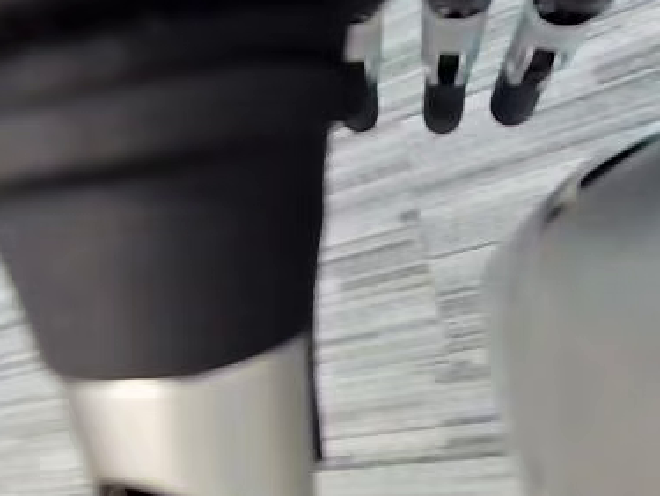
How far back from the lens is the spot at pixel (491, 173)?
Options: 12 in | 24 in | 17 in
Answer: 24 in
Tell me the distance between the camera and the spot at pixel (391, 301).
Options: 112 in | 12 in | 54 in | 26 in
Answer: 26 in
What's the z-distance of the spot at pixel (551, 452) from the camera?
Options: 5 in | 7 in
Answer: 5 in
